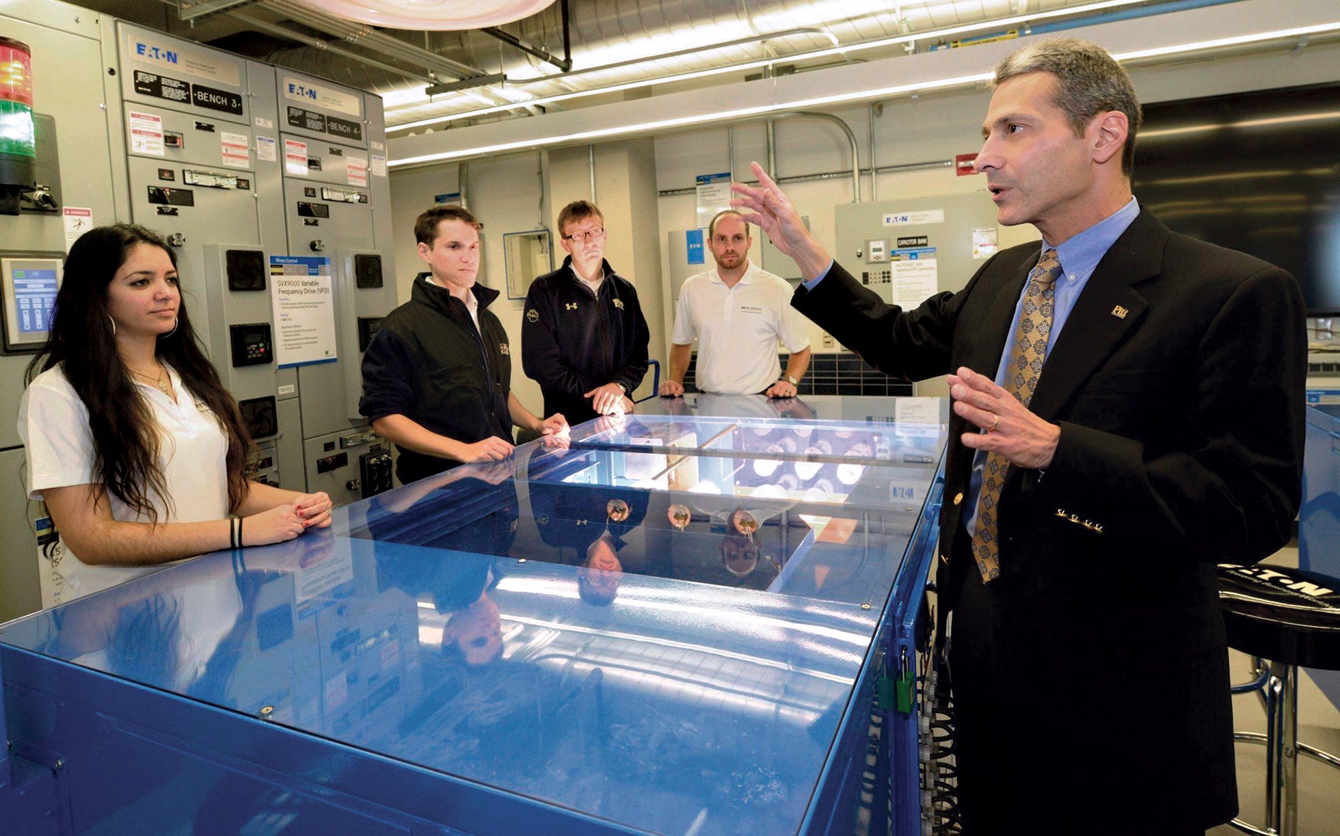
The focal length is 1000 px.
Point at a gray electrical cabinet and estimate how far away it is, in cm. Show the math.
Pixel: (213, 210)
Opposite edges: (169, 37), (290, 488)
Apparent span = √((290 - 169)² + (488 - 37)²) = 467 px
True span ≈ 149.8 cm
Depth = focal length × true span / apparent span = 1000 × 149.8 / 467 = 320.8 cm
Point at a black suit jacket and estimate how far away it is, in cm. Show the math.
Pixel: (1120, 489)
Opposite edges: (1115, 243), (1158, 811)
Apparent span = √((1158 - 1115)² + (811 - 243)²) = 570 px
True span ≈ 73.5 cm
Depth = focal length × true span / apparent span = 1000 × 73.5 / 570 = 128.9 cm
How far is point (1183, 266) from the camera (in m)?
1.27
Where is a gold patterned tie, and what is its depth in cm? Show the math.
Pixel: (1024, 392)
Opposite edges: (984, 582), (1051, 249)
Apparent span = √((1051 - 984)² + (582 - 249)²) = 340 px
True span ≈ 47.6 cm
Depth = focal length × true span / apparent span = 1000 × 47.6 / 340 = 140.0 cm
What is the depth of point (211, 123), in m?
3.20
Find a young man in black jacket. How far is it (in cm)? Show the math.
Pixel: (444, 362)
Opposite edges: (441, 206), (446, 469)
Apparent span = √((446 - 441)² + (469 - 206)²) = 263 px
True span ≈ 63.8 cm
Depth = focal length × true span / apparent span = 1000 × 63.8 / 263 = 242.6 cm
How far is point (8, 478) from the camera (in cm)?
260.7
